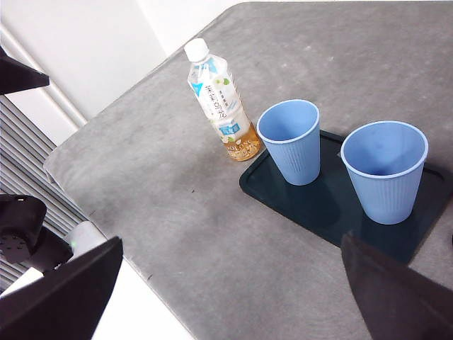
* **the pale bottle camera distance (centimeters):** 45.6
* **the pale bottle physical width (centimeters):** 5.8
